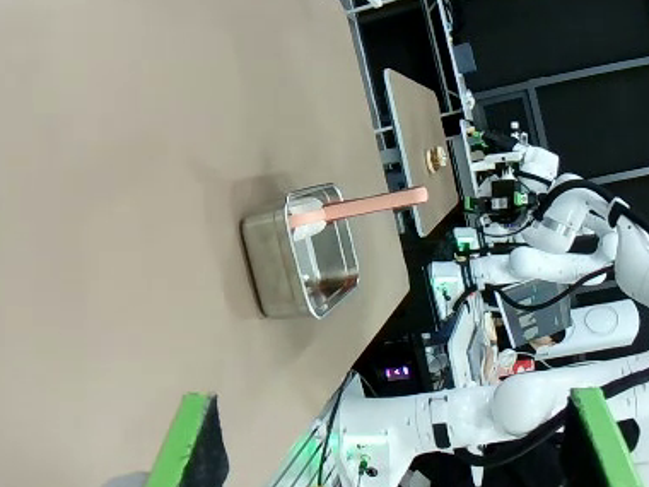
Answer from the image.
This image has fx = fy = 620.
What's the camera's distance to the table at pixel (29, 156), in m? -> Approx. 0.350 m
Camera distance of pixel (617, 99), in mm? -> Approx. 3649 mm
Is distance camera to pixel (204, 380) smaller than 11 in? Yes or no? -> No
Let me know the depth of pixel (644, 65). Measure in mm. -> Approx. 3535 mm
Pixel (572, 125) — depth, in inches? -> Approx. 149.0 in
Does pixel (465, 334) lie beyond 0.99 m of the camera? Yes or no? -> Yes
